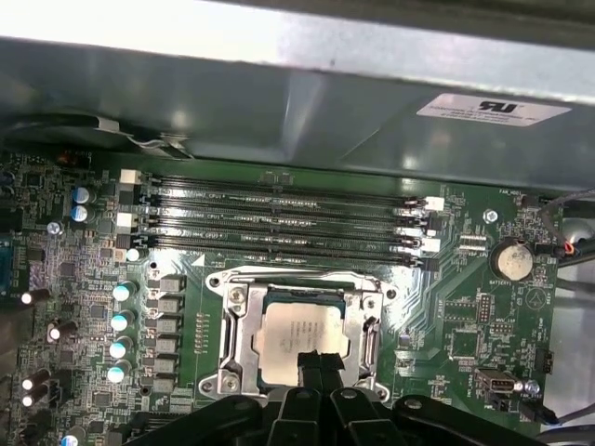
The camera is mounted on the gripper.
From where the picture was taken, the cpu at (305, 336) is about 19.1 centimetres away.
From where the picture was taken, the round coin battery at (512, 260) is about 20.0 centimetres away.
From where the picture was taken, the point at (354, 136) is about 12.4 centimetres away.
